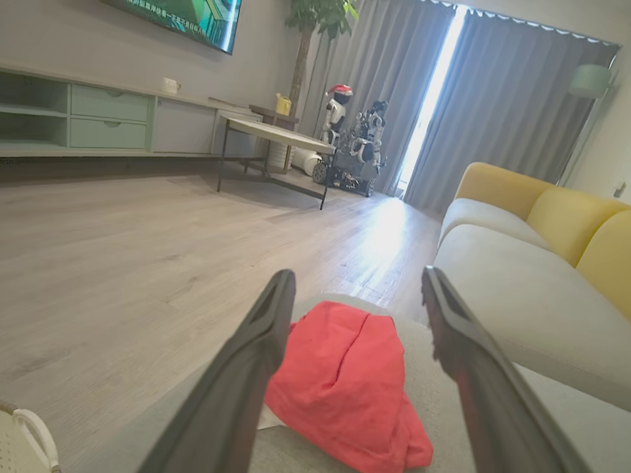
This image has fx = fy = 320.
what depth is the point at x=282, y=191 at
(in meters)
2.624 m
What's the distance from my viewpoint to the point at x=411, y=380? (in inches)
14.0 in
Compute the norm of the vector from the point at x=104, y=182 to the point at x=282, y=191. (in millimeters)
1167 mm
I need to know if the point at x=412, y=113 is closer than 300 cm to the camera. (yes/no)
no
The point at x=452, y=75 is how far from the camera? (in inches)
131.0 in
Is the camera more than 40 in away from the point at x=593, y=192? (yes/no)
yes
